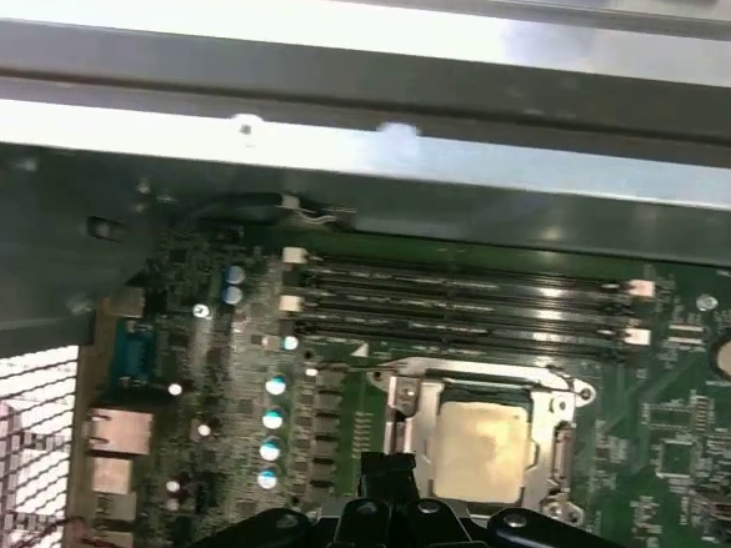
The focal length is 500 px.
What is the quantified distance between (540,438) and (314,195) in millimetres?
144

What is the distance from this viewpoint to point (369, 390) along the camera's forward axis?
0.222 metres

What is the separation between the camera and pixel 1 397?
0.472 ft

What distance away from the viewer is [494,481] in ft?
0.704

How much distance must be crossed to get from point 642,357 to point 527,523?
0.496 feet

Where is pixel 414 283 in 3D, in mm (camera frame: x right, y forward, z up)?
(22, 223, -5)

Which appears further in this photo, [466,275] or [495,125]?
[466,275]

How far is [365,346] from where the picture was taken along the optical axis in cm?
22.2

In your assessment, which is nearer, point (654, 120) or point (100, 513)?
point (654, 120)

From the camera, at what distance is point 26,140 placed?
7.5 cm

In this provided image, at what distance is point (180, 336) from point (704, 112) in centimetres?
20.4

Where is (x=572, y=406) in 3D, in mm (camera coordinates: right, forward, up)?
(92, 220, -59)

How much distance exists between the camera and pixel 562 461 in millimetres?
218

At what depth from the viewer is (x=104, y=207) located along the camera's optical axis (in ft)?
0.450

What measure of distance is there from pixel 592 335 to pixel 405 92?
0.184 metres

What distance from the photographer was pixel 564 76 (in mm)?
75

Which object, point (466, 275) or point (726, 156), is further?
point (466, 275)

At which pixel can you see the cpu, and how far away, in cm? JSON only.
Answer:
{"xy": [487, 446], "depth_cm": 21.5}
